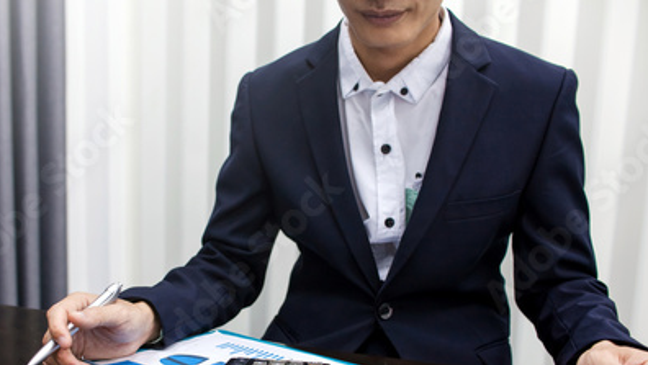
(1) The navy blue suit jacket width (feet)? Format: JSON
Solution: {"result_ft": 1.7}
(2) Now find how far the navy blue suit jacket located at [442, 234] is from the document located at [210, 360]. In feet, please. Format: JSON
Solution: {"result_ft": 1.4}
